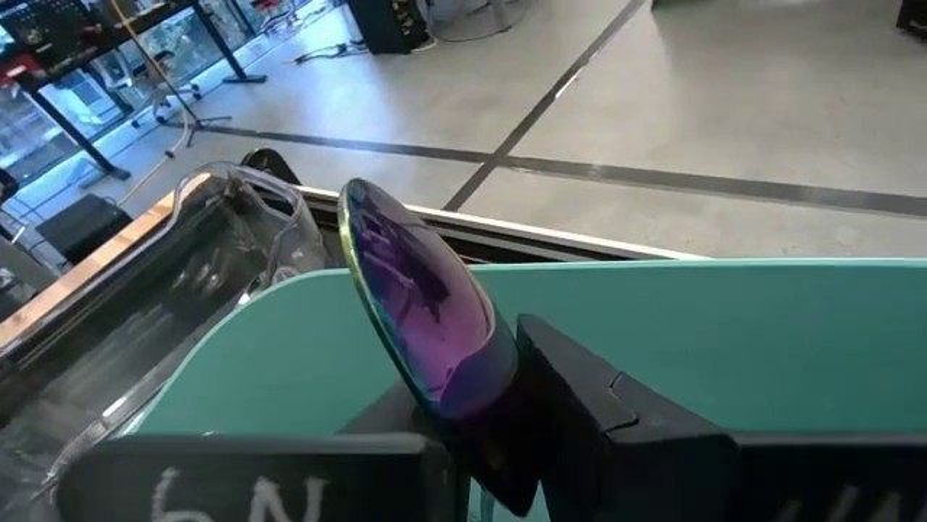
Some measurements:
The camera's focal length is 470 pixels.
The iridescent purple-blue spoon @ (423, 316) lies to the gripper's left.
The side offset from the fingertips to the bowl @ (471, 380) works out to 0.9cm to the left.
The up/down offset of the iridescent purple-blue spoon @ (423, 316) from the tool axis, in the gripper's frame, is 2.2cm up.
